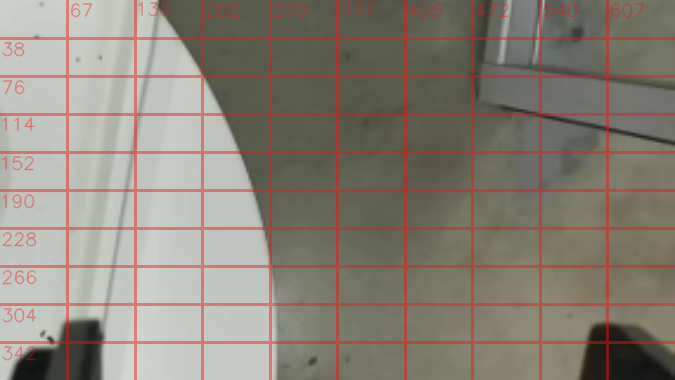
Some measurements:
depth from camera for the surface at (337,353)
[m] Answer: 1.43 m
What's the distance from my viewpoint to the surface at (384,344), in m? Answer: 1.46 m
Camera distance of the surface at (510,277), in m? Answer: 1.54 m
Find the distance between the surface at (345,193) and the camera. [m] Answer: 1.38 m
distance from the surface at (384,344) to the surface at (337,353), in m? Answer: 0.08 m
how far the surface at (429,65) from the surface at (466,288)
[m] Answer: 0.37 m
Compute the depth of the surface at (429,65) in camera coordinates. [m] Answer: 1.40 m
